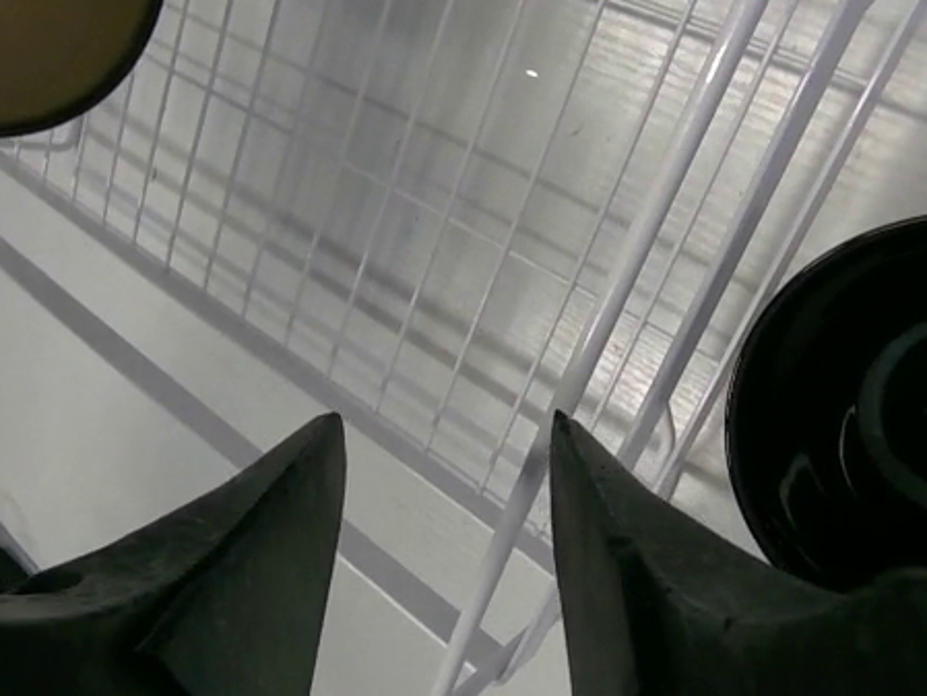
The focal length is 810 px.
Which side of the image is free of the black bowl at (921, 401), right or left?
left
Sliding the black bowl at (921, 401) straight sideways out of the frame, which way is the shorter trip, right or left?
right
